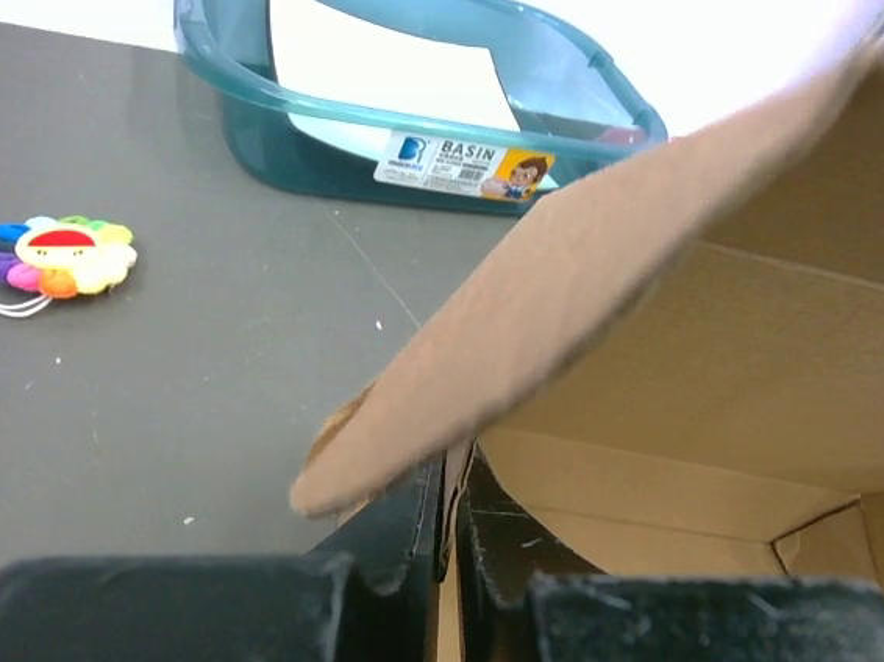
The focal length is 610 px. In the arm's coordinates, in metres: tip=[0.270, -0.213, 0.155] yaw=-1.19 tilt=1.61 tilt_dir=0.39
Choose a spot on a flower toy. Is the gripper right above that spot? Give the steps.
Flower toy: at (52, 258)
Where the gripper would land: (340, 644)
Error right in the image ≈ -0.171 m
Error up in the image ≈ 0.159 m
Image right, in the arm's axes = (cos(yaw), sin(yaw)) = (cos(-1.19), sin(-1.19)) = (0.372, -0.928)
Image up, in the arm's axes = (-sin(yaw), cos(yaw)) = (0.928, 0.372)
Move = error right × image right + error up × image up = -0.171 × (0.372, -0.928) + 0.159 × (0.928, 0.372) = (0.084, 0.218) m
Goal = tip + move = (0.270, -0.213) + (0.084, 0.218) = (0.354, 0.005) m
Distance to move = √(0.084² + 0.218²) = 0.234 m
Lined up (within 0.02 m)? 0.234 ≥ 0.02, so no
